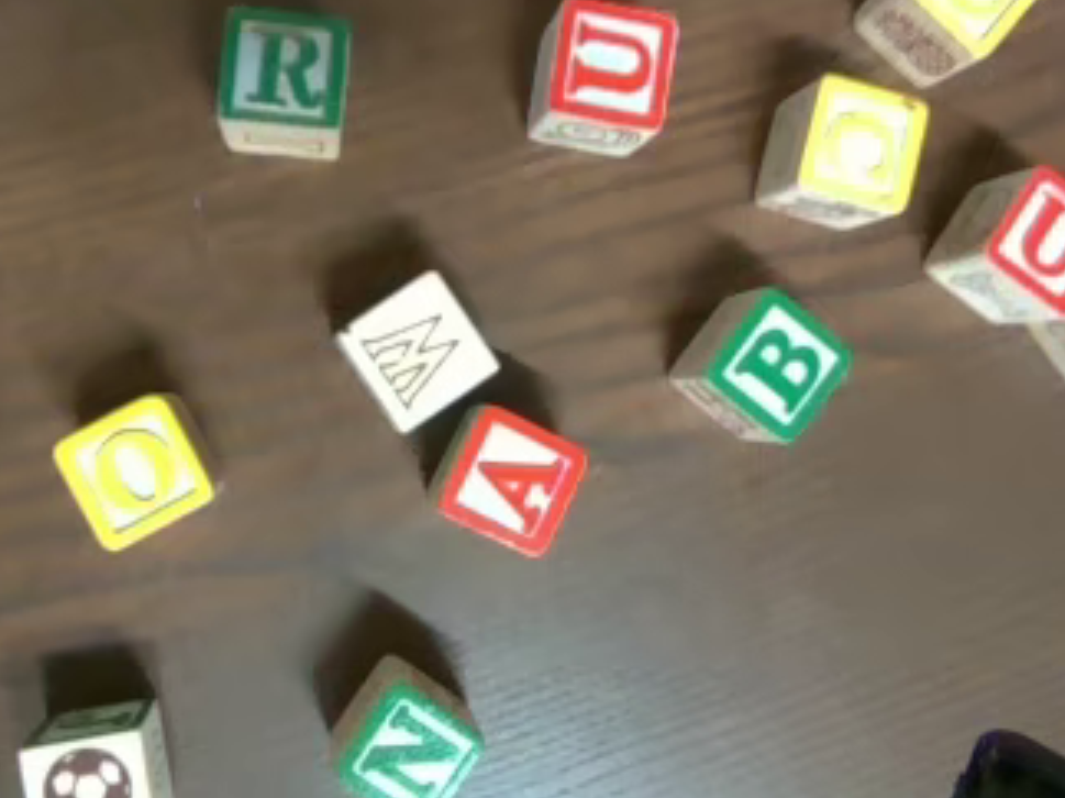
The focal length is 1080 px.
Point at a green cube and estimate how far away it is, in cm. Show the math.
Location: (281, 47)
Edge pixels: (276, 153), (290, 15)
Apparent size = sqrt((290 - 276)**2 + (153 - 15)**2) = 139 px
Actual size ~ 3.4 cm
Distance = focal length * actual size / apparent size = 1080 * 3.4 / 139 = 26.4 cm
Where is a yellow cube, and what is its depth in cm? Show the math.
Location: (130, 460)
Edge pixels: (78, 500), (196, 441)
Apparent size = sqrt((196 - 78)**2 + (500 - 441)**2) = 132 px
Actual size ~ 3.2 cm
Distance = focal length * actual size / apparent size = 1080 * 3.2 / 132 = 26.2 cm
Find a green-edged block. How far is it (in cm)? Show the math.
Location: (783, 364)
Edge pixels: (743, 413), (817, 320)
Apparent size = sqrt((817 - 743)**2 + (413 - 320)**2) = 119 px
Actual size ~ 3.0 cm
Distance = focal length * actual size / apparent size = 1080 * 3.0 / 119 = 27.2 cm
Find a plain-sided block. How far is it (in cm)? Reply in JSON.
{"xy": [93, 763], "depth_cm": 26.0}
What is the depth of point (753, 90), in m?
0.303
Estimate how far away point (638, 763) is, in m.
0.304
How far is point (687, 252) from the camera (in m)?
0.302
